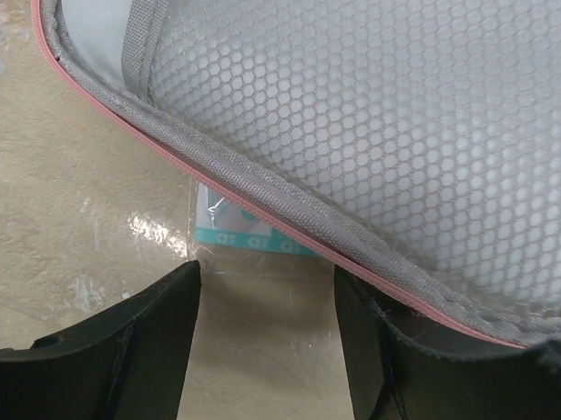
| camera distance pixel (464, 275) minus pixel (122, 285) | -0.04 metres |
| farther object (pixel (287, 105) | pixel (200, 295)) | Pixel (200, 295) |
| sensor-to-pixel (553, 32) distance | 0.12 metres |
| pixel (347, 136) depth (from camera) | 0.12 metres |
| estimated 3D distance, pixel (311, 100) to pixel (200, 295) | 0.09 metres |
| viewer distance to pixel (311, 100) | 0.12 metres |
